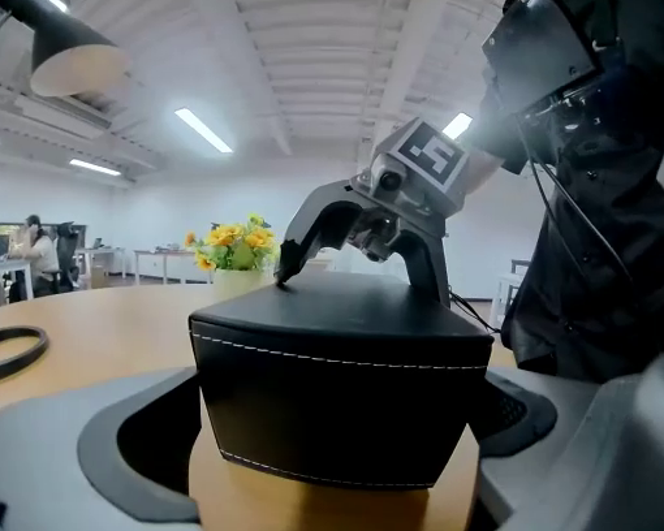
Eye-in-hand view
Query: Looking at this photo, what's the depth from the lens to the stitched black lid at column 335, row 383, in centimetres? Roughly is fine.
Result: 7
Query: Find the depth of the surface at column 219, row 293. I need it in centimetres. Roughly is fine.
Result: 36
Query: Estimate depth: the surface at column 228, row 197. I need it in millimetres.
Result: 3523
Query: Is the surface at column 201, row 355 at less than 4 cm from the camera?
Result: nope
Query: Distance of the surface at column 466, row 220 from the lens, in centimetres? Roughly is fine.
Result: 337
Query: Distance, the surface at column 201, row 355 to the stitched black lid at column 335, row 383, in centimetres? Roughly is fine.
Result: 6
